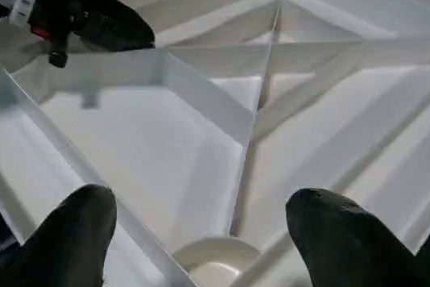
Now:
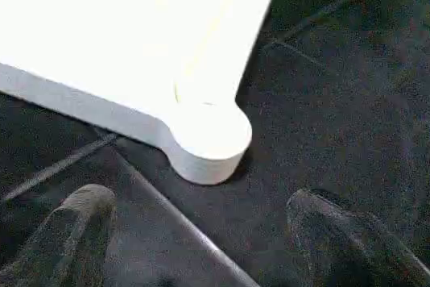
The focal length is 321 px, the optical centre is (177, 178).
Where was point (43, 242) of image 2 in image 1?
on the gripper
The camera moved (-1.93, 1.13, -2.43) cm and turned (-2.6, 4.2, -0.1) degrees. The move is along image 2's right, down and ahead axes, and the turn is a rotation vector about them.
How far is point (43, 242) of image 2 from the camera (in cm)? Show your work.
Same point in image 1: it moves with the camera, so can't triangulate
Estimated depth ≈ 7.4 cm
